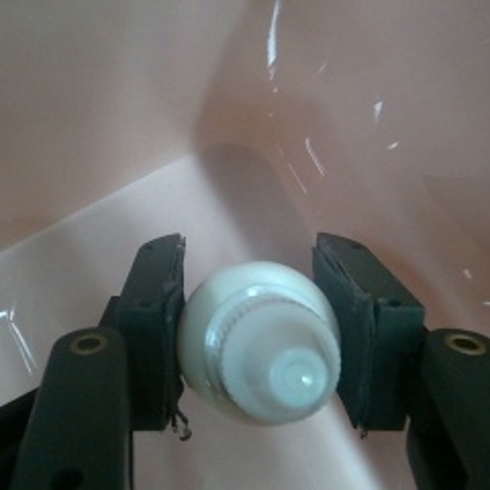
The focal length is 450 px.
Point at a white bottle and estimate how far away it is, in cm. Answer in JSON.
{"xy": [256, 341], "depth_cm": 7.3}
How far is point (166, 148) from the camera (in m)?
0.161
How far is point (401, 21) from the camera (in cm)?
16.9
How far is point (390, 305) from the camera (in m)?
0.075
